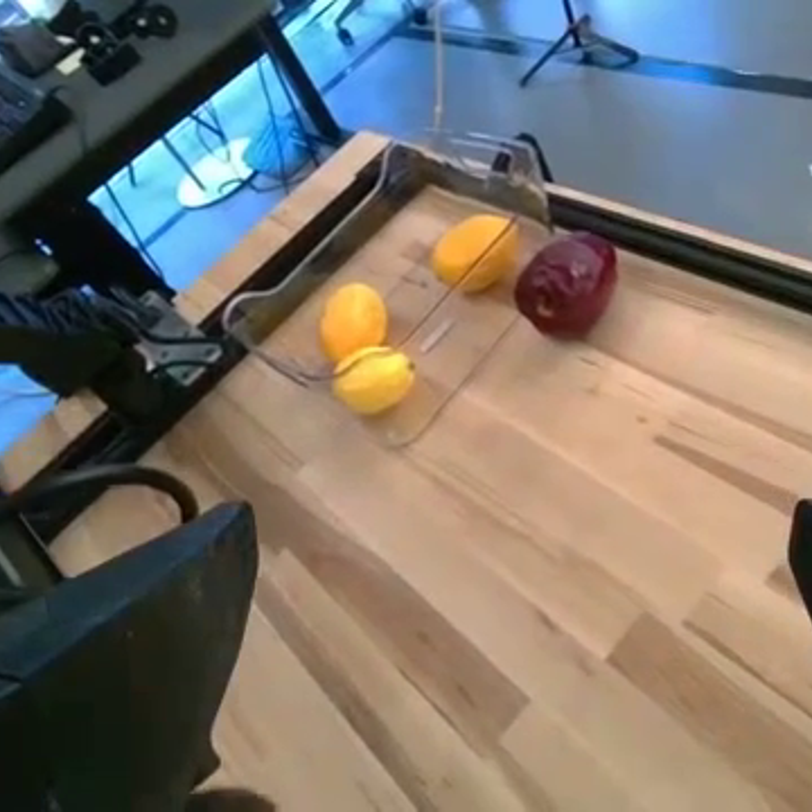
What's the camera depth reading for the yellow lemon seen at (472, 258) (centimetres)? Round it. Number only.
Answer:
61
narrower than 20 cm, the yellow lemon seen at (472, 258)?
Answer:
yes
